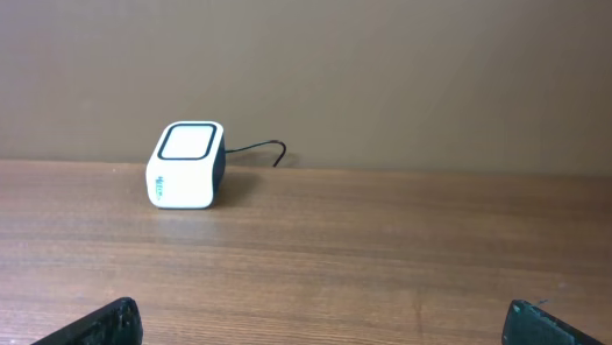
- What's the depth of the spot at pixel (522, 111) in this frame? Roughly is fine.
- Approximately 0.56 m
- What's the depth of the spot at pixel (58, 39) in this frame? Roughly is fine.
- Approximately 0.61 m
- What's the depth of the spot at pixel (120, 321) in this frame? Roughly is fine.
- Approximately 0.09 m
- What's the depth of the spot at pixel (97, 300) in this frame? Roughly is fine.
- Approximately 0.37 m
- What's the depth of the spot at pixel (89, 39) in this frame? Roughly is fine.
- Approximately 0.61 m
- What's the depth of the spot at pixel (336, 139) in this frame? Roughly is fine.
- Approximately 0.62 m
